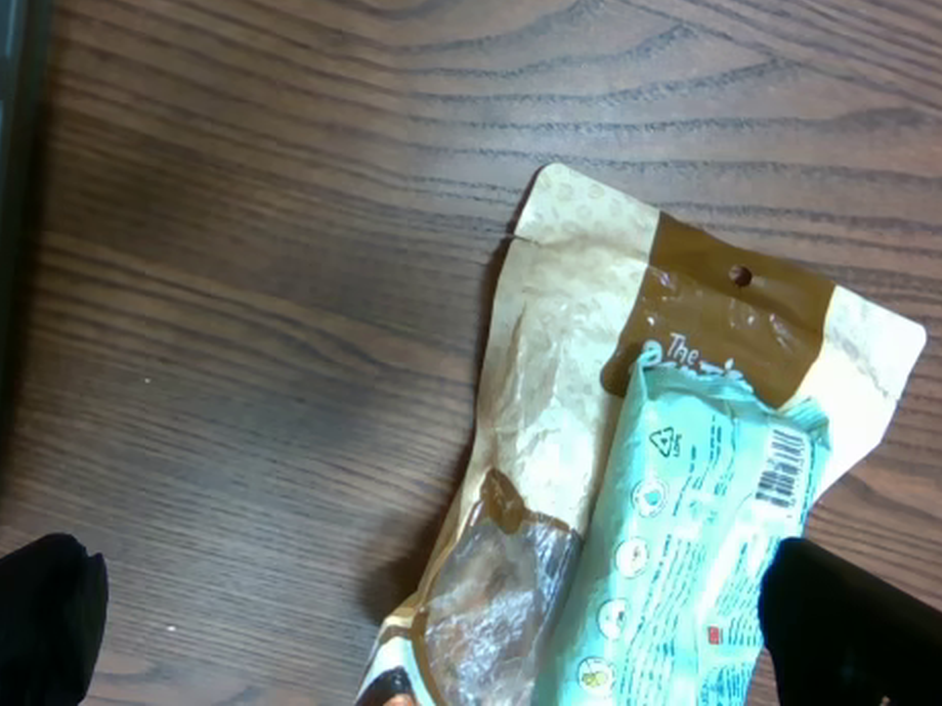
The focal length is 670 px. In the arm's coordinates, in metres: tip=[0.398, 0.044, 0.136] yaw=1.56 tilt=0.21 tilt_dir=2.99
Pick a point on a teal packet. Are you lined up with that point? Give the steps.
Teal packet: pixel (715, 459)
Spot straight below the gripper: (396, 334)
Gap right in the image: about 0.098 m
Gap up in the image: about -0.029 m
Image right, in the arm's axes = (cos(yaw), sin(yaw)) = (cos(1.56), sin(1.56)) = (0.011, 1.000)
Image up, in the arm's axes = (-sin(yaw), cos(yaw)) = (-1.000, 0.011)
Move = gap right * image right + gap up * image up = 0.098 * (0.011, 1.000) + (-0.029) * (-1.000, 0.011) = (0.030, 0.098) m
Target = tip + move = (0.398, 0.044) + (0.030, 0.098) = (0.428, 0.142) m
Distance to move = sqrt(0.030^2 + 0.098^2) = 0.102 m
Lined up (within 0.02 m)? 0.102 >= 0.02, so no
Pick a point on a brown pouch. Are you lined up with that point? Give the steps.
Brown pouch: pixel (627, 289)
Spot straight below the gripper: (396, 334)
Gap right in the image: about 0.074 m
Gap up in the image: about 0.020 m
Image right, in the arm's axes = (cos(yaw), sin(yaw)) = (cos(1.56), sin(1.56)) = (0.011, 1.000)
Image up, in the arm's axes = (-sin(yaw), cos(yaw)) = (-1.000, 0.011)
Move = gap right * image right + gap up * image up = 0.074 * (0.011, 1.000) + 0.020 * (-1.000, 0.011) = (-0.019, 0.074) m
Target = tip + move = (0.398, 0.044) + (-0.019, 0.074) = (0.379, 0.118) m
Distance to move = sqrt((-0.019)^2 + 0.074^2) = 0.076 m
Lined up (within 0.02 m)? 0.076 >= 0.02, so no
